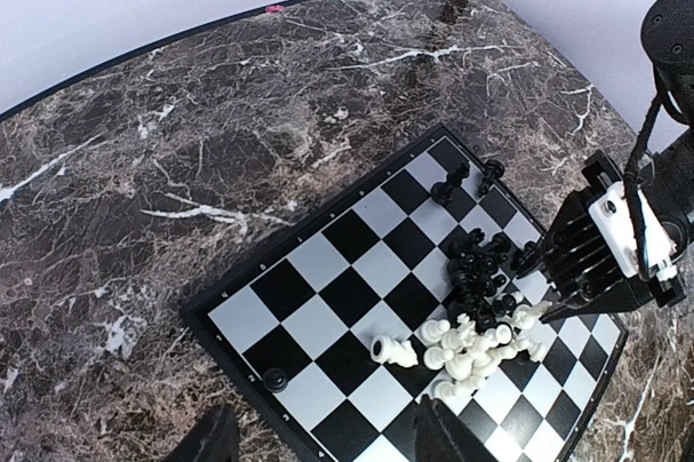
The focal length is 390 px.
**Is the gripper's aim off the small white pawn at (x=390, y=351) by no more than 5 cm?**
nope

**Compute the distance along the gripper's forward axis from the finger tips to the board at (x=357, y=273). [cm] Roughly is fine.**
about 16 cm

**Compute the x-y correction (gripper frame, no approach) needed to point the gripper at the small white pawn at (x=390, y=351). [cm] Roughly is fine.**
4 cm to the right, 8 cm down

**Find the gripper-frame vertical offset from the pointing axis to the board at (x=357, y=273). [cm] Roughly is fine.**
6 cm down

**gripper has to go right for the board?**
yep

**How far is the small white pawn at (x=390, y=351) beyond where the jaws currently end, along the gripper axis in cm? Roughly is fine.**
about 11 cm

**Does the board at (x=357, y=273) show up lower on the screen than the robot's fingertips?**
nope

